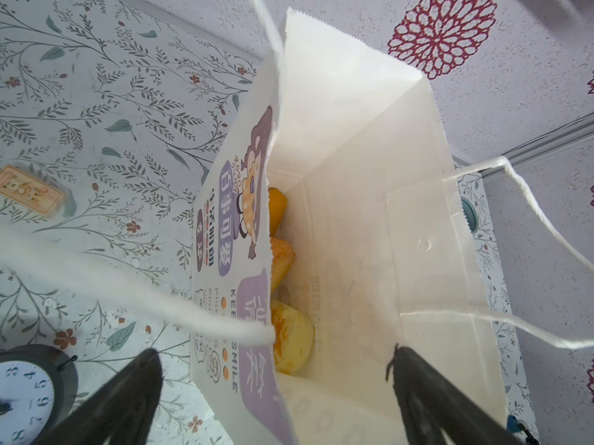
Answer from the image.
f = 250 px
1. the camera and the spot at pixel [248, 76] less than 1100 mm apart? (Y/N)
Y
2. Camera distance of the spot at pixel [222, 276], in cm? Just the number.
17.9
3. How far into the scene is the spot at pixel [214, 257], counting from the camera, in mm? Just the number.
210
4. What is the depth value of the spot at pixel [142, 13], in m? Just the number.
0.385
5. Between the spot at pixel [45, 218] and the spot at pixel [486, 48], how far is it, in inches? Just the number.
29.3
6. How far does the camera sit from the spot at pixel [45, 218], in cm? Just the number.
25.9
